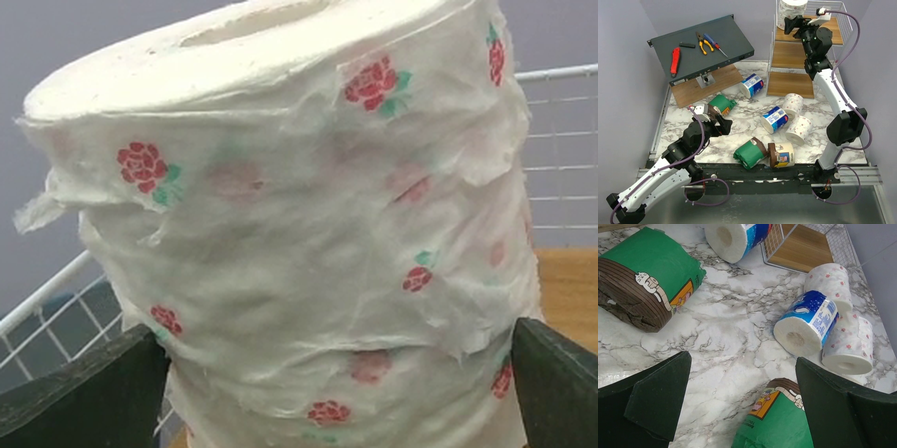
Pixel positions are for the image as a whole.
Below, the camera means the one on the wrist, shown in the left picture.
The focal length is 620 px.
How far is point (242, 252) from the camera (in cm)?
10.2
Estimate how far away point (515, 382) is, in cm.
14.5
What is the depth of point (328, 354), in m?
0.114
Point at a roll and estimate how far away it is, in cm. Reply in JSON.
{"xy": [303, 236], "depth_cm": 10.1}
